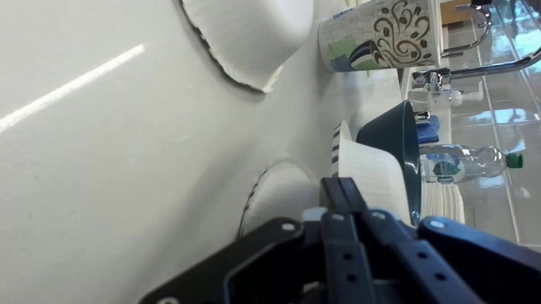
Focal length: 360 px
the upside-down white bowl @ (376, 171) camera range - 200 millimetres
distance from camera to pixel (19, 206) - 121 millimetres
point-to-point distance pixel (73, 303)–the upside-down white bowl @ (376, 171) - 155 millimetres
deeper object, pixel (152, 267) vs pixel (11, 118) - pixel (152, 267)
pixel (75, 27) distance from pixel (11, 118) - 45 millimetres
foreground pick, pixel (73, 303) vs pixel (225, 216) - pixel (73, 303)
